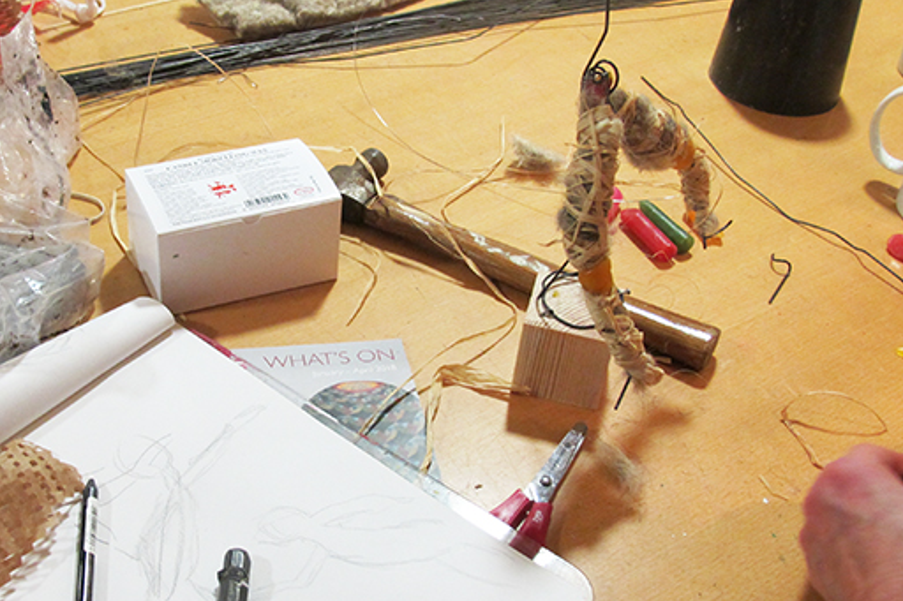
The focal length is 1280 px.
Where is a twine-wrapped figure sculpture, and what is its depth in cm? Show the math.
Location: (597, 200)
Endpoints: (618, 73), (618, 362)
Apparent size = 362 - 73 = 289 px
Actual size ≈ 18.0 cm
Distance = focal length × actual size / apparent size = 1280 × 18.0 / 289 = 79.7 cm
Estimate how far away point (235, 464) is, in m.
0.794
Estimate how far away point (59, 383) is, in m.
0.819
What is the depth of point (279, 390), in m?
0.845
